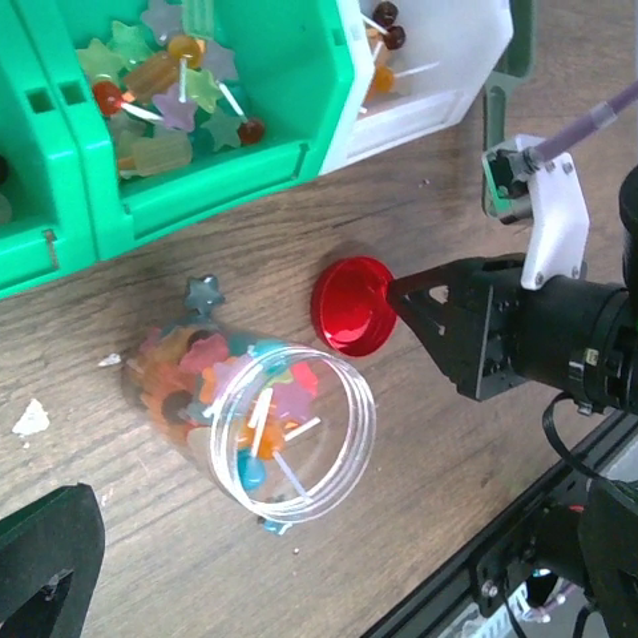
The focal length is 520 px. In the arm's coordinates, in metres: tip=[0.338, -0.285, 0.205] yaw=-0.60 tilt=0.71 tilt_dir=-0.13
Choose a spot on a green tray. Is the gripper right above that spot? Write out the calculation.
Green tray: pixel (294, 59)
Going straight down, the gripper lands at: (92, 355)
Error right in the image: about 0.082 m
Error up in the image: about 0.135 m
Image right, in the arm's axes = (cos(yaw), sin(yaw)) = (cos(-0.60), sin(-0.60)) = (0.825, -0.565)
Image up, in the arm's axes = (-sin(yaw), cos(yaw)) = (0.565, 0.825)
Move = error right * image right + error up * image up = 0.082 * (0.825, -0.565) + 0.135 * (0.565, 0.825) = (0.144, 0.065) m
Target = tip + move = (0.338, -0.285) + (0.144, 0.065) = (0.482, -0.220) m
Length of the move = sqrt(0.144^2 + 0.065^2) = 0.158 m
Lined up (within 0.02 m)? 0.158 >= 0.02, so no
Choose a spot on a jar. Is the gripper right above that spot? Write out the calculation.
Jar: pixel (270, 415)
Going straight down, the gripper lands at: (92, 355)
Error right in the image: about 0.048 m
Error up in the image: about -0.019 m
Image right, in the arm's axes = (cos(yaw), sin(yaw)) = (cos(-0.60), sin(-0.60)) = (0.825, -0.565)
Image up, in the arm's axes = (-sin(yaw), cos(yaw)) = (0.565, 0.825)
Move = error right * image right + error up * image up = 0.048 * (0.825, -0.565) + (-0.019) * (0.565, 0.825) = (0.029, -0.043) m
Target = tip + move = (0.338, -0.285) + (0.029, -0.043) = (0.367, -0.328) m
Length of the move = sqrt(0.029^2 + (-0.043)^2) = 0.052 m
Lined up (within 0.02 m)? 0.052 >= 0.02, so no
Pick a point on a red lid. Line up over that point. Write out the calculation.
Red lid: pixel (352, 315)
Going straight down, the gripper lands at: (92, 355)
Error right in the image: about 0.159 m
Error up in the image: about 0.006 m
Image right, in the arm's axes = (cos(yaw), sin(yaw)) = (cos(-0.60), sin(-0.60)) = (0.825, -0.565)
Image up, in the arm's axes = (-sin(yaw), cos(yaw)) = (0.565, 0.825)
Move = error right * image right + error up * image up = 0.159 * (0.825, -0.565) + 0.006 * (0.565, 0.825) = (0.135, -0.085) m
Target = tip + move = (0.338, -0.285) + (0.135, -0.085) = (0.473, -0.370) m
Length of the move = sqrt(0.135^2 + (-0.085)^2) = 0.160 m
Already lined up (within 0.02 m)? 0.160 >= 0.02, so no
